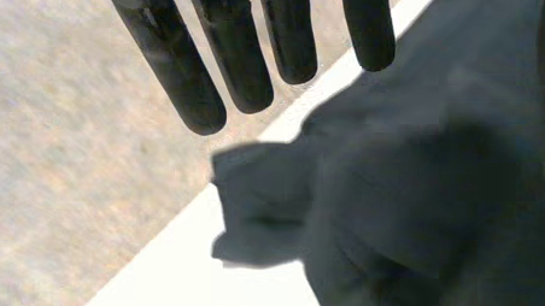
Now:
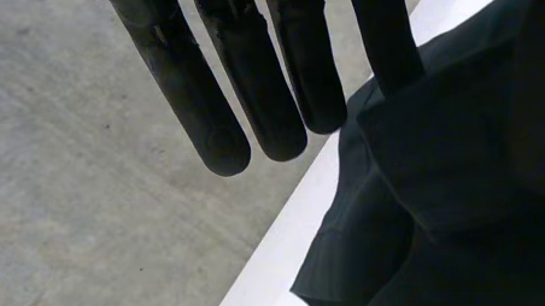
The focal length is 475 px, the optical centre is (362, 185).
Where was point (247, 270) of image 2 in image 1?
[290, 112]
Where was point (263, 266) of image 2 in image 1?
[300, 113]
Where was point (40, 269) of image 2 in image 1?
[155, 76]
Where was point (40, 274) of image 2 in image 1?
[154, 79]
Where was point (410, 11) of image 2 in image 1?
out of view
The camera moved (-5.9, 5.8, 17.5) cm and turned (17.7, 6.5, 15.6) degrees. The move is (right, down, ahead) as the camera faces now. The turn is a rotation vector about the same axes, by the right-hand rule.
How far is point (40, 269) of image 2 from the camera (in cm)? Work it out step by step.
In image 1: (155, 76)
Lens distortion: small
Corrected for the turn = (155, 76) rotated by (-17.7, -6.5, -15.6) degrees = (86, 291)
Parallax in x = 86 - 40 = 46 px
Pixels from centre = 86 - 362 = -276 px
Depth = (focal length * move right - pixels from centre * move ahead) / parallax = (475 * (-5.9) - (-276) * 17.5) / 46 = (-2802.5 - (-4830)) / 46 = 2027.5 / 46 = 44.1 cm
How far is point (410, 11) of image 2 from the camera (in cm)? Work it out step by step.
In image 1: out of view, so can't triangulate
Depth by eye: about 76.2 cm
